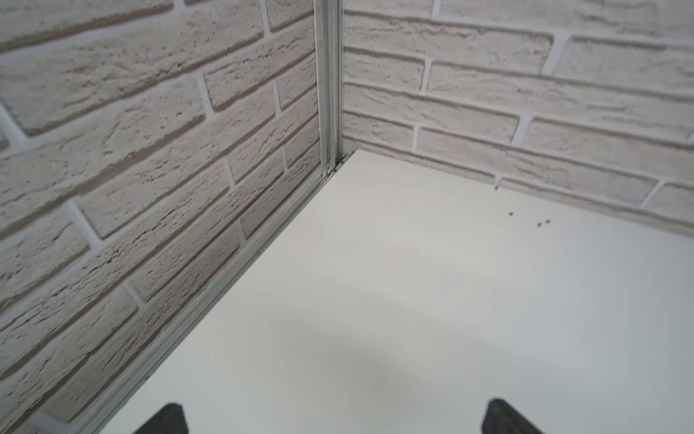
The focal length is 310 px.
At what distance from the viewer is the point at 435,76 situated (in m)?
0.490

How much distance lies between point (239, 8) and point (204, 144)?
15.0 centimetres

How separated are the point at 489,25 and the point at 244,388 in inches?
20.17

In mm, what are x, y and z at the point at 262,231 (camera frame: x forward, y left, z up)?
(517, 142, -24)

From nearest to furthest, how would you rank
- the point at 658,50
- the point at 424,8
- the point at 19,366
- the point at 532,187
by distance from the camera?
the point at 19,366
the point at 658,50
the point at 424,8
the point at 532,187

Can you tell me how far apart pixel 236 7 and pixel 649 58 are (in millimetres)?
471

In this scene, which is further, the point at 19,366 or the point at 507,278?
the point at 507,278

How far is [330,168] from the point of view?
624 millimetres

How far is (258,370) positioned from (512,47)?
0.492m

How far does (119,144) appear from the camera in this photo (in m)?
0.277

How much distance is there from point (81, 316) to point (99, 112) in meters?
0.180

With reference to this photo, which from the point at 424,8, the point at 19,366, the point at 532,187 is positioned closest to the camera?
the point at 19,366

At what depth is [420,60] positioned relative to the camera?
489mm

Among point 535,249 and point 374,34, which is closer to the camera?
point 535,249

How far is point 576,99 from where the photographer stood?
16.53 inches

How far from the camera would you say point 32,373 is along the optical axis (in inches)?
10.32

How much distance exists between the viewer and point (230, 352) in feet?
1.146

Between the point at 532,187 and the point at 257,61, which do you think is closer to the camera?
the point at 257,61

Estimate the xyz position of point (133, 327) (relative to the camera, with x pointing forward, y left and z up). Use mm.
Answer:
(346, 244, -118)

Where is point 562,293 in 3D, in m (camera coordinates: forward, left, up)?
(0.391, -0.267, -0.089)

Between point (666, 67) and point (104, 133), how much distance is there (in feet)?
1.917

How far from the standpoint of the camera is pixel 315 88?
53.4cm

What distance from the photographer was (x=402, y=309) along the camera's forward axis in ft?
1.307
